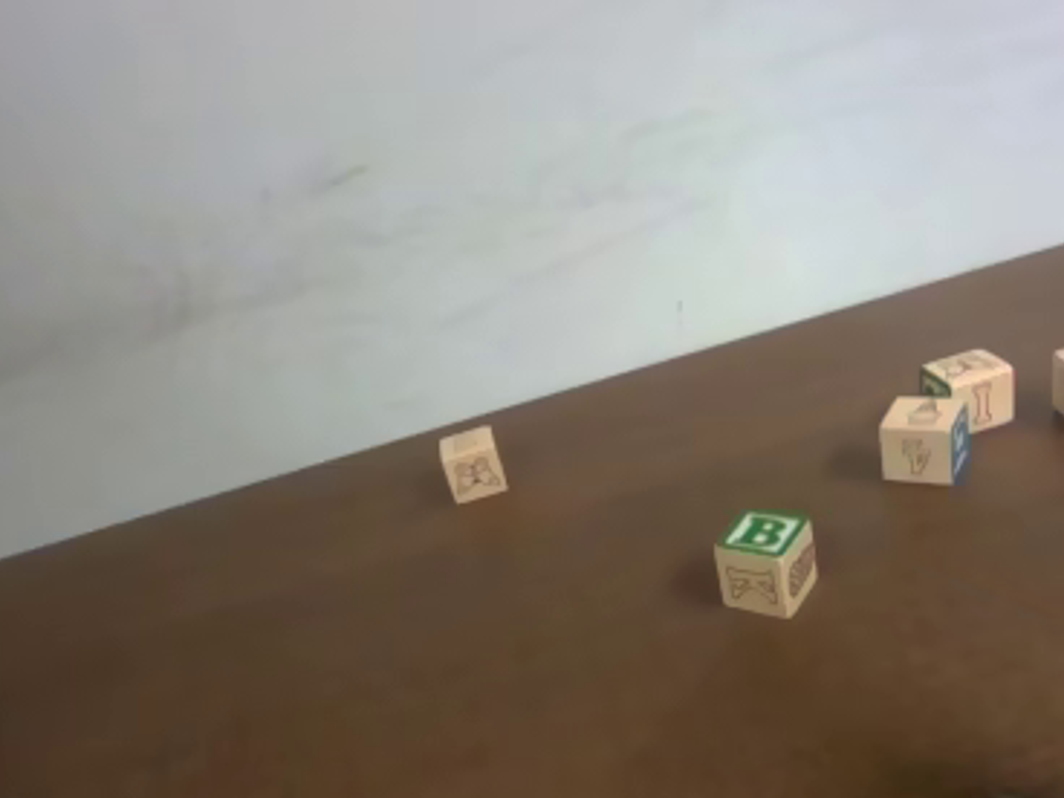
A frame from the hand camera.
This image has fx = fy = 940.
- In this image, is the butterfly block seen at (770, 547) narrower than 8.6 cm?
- yep
